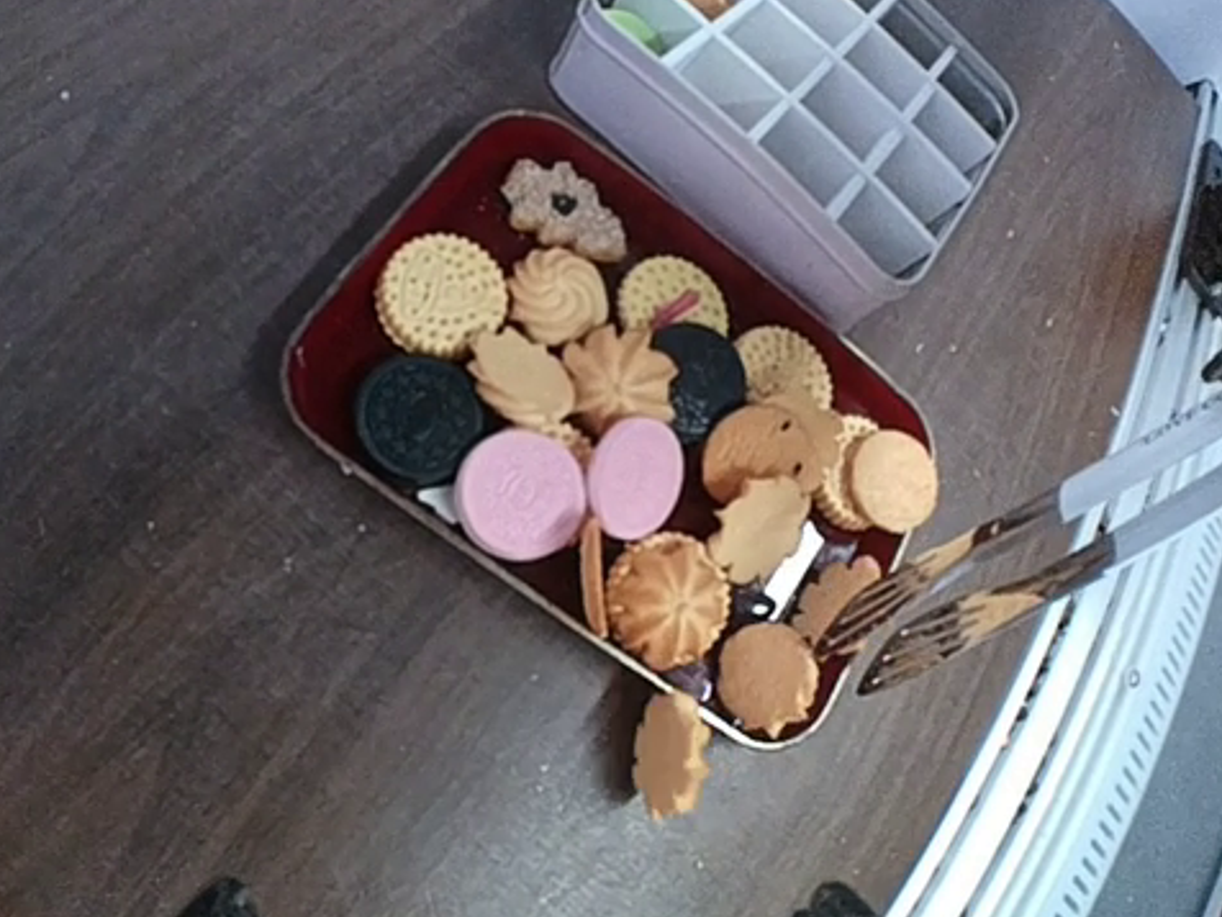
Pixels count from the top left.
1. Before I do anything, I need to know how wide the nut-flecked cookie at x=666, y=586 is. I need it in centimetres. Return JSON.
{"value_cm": 4.5}
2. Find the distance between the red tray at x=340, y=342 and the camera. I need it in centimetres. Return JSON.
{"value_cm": 30.0}
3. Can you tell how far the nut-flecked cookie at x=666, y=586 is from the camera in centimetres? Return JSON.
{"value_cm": 29.3}
